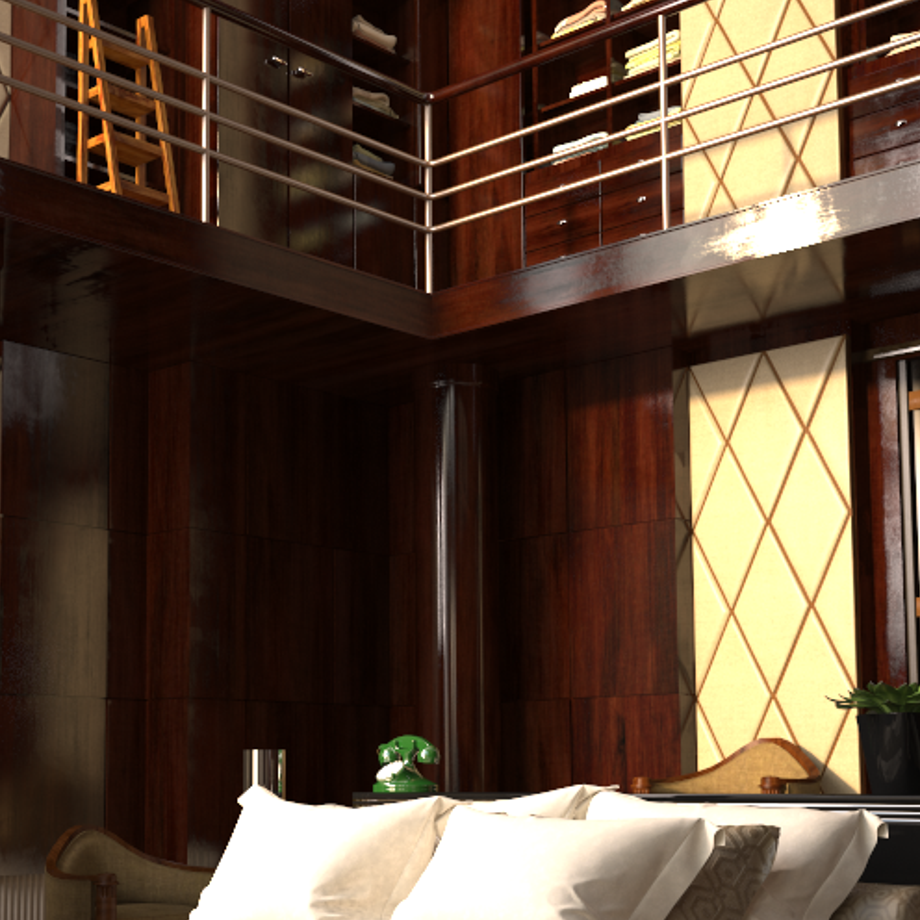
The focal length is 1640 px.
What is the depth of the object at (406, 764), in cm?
381.3
